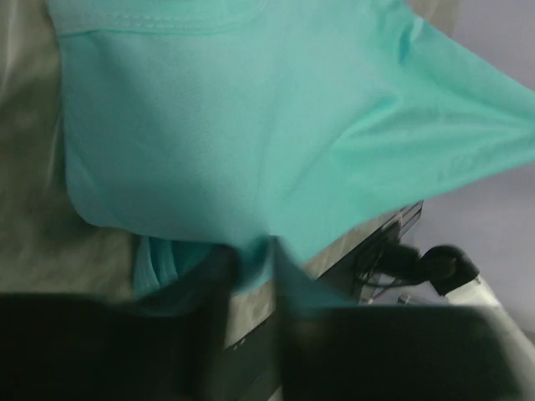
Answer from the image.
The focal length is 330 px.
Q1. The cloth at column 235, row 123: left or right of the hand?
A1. Left!

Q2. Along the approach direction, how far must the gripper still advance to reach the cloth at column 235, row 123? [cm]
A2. 6.7 centimeters in the pointing direction.

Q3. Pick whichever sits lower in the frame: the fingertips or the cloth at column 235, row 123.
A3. In the frame, the fingertips appear lower than the cloth at column 235, row 123.

